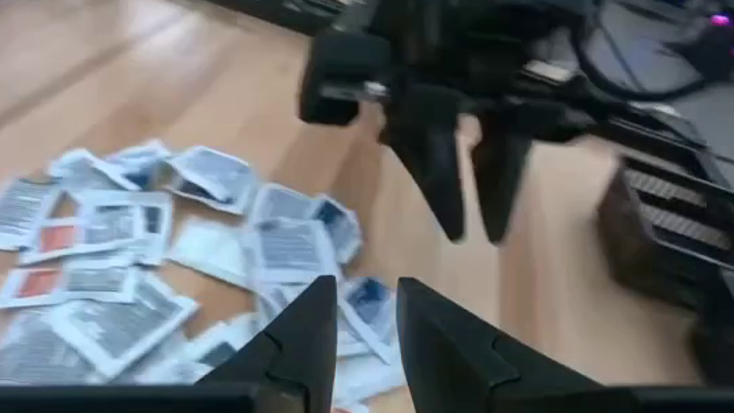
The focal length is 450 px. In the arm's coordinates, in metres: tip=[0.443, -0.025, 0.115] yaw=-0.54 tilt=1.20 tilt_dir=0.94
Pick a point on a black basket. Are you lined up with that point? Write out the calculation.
Black basket: at (677, 224)
Spot straight below the gripper: below the picture
Offset right in the picture ≈ 0.326 m
Offset up in the picture ≈ 0.209 m
Picture right, in the arm's axes = (cos(yaw), sin(yaw)) = (cos(-0.54), sin(-0.54)) = (0.858, -0.514)
Picture up, in the arm's axes = (-sin(yaw), cos(yaw)) = (0.514, 0.858)
Move = offset right · picture right + offset up · picture up = 0.326 · (0.858, -0.514) + 0.209 · (0.514, 0.858) = (0.387, 0.012) m
Goal = tip + move = (0.443, -0.025) + (0.387, 0.012) = (0.830, -0.013) m
Distance to move = √(0.387² + 0.012²) = 0.387 m
Lined up (within 0.02 m)? 0.387 ≥ 0.02, so no
